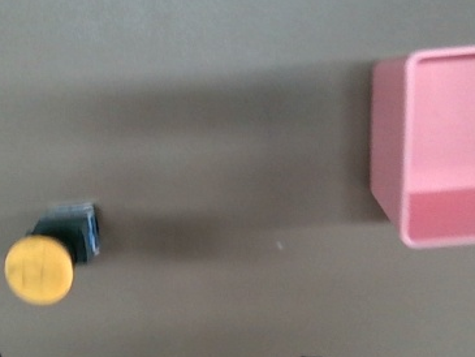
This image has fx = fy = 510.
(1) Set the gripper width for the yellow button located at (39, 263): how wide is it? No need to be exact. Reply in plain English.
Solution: Just about 4 centimetres.
